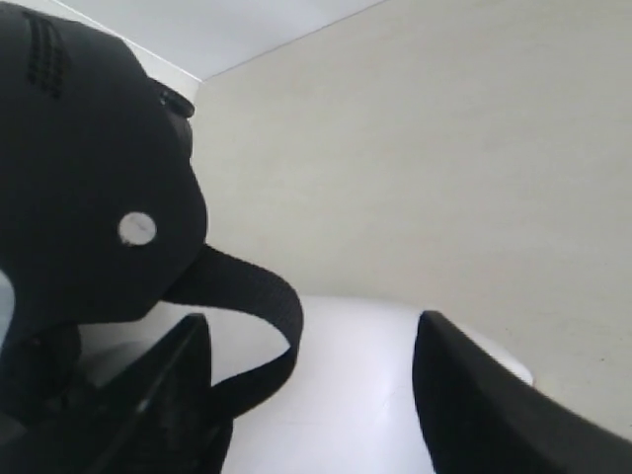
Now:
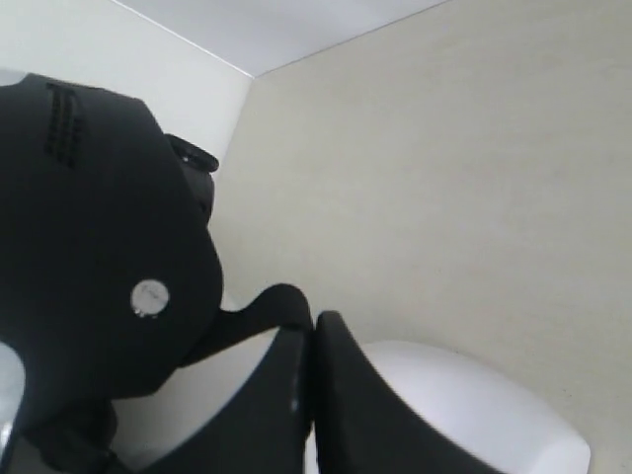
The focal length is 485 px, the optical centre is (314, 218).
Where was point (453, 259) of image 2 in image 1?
[403, 227]
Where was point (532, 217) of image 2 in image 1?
[471, 181]
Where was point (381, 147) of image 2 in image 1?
[331, 135]
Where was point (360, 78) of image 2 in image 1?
[308, 73]
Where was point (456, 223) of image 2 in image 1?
[404, 195]
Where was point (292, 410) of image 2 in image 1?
on the gripper
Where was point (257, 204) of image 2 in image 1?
[210, 202]
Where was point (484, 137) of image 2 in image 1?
[426, 116]
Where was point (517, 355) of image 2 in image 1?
[464, 303]
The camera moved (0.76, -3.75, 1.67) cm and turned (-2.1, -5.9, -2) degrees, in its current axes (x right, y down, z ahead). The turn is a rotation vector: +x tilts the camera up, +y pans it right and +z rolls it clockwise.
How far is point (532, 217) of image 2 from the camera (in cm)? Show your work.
Same point in image 1: (471, 181)
Lens distortion: small
Without the rotation = (471, 181) rotated by (2.1, 5.9, 2) degrees = (531, 168)
Parallax in y = 168 - 217 = -49 px
Pixels from centre = 168 - 218 = -50 px
Depth = (focal length · move down - pixels from centre · move ahead) / parallax = (485 · (-3.75) - (-50) · 1.67) / (-49) = (-1818.75 - (-83.5)) / (-49) = -1735.25 / (-49) = 35.4 cm
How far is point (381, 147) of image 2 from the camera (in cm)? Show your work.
Same point in image 1: (331, 135)
Lens distortion: small
Without the rotation = (331, 135) rotated by (2.1, 5.9, 2) degrees = (385, 117)
Parallax in y = 117 - 147 = -30 px
Pixels from centre = 117 - 218 = -101 px
Depth = (focal length · move down - pixels from centre · move ahead) / parallax = (485 · (-3.75) - (-101) · 1.67) / (-30) = (-1818.75 - (-168.67)) / (-30) = -1650.08 / (-30) = 55.0 cm
